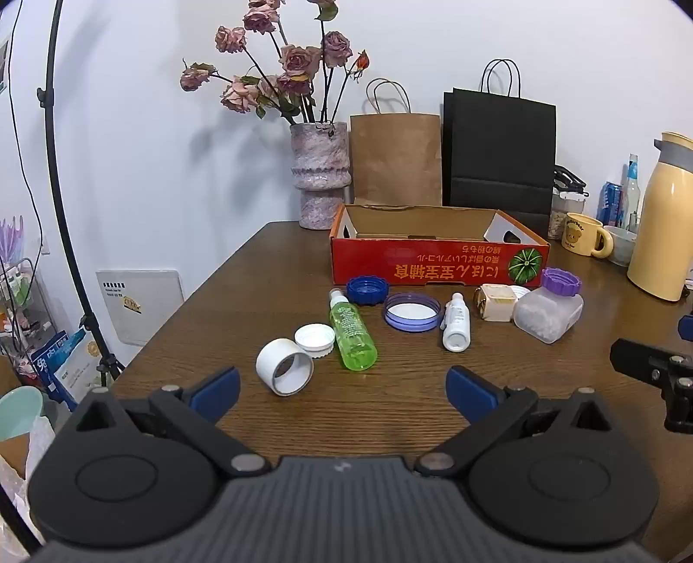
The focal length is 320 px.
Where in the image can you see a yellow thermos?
(663, 225)

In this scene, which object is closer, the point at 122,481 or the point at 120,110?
the point at 122,481

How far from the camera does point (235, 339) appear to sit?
0.349 metres

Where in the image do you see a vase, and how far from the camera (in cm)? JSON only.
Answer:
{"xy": [321, 173], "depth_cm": 64.8}

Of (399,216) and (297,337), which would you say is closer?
(297,337)

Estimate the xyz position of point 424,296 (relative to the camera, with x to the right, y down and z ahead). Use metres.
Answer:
(0.101, 0.009, 0.398)

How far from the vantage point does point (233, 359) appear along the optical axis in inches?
12.53

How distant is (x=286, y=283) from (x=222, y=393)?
370 millimetres

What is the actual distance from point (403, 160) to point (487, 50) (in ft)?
1.262

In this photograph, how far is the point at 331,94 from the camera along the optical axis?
677 mm

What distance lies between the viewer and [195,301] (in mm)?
433

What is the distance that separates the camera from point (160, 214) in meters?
0.860

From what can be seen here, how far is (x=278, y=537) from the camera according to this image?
0.127ft

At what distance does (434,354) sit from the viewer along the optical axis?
31.7cm

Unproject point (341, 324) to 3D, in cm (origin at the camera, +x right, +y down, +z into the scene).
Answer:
(-0.3, 3.5, 32.3)

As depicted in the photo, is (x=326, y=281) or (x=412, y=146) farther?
(x=412, y=146)

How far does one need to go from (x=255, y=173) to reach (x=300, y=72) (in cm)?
34.7

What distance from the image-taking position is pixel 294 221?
0.807 m

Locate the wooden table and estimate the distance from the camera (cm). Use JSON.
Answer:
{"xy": [390, 412], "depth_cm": 25.2}

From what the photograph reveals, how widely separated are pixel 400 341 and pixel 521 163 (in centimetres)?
53.2

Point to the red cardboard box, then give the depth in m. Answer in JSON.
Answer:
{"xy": [438, 264], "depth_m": 0.437}
